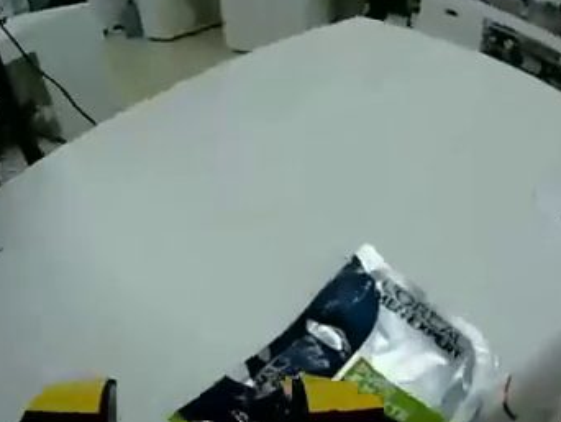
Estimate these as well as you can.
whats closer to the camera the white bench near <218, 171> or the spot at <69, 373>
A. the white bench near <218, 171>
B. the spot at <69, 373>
B.

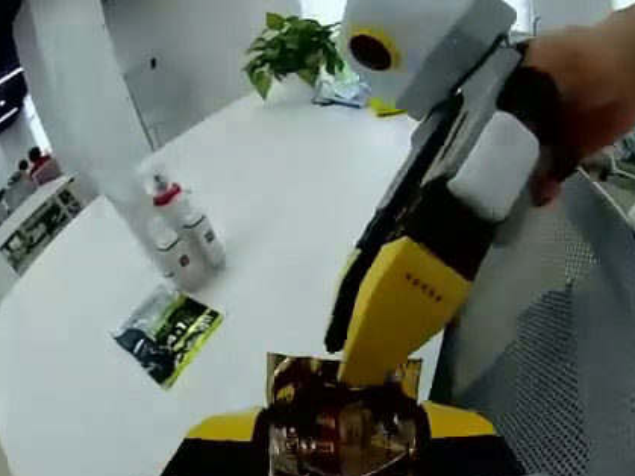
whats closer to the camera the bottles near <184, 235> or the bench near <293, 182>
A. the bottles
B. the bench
A.

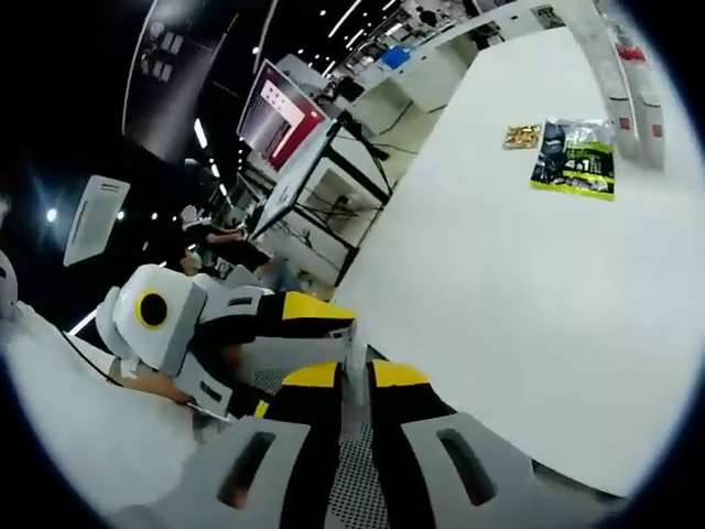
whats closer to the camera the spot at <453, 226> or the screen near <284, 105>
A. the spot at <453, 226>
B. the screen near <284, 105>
A.

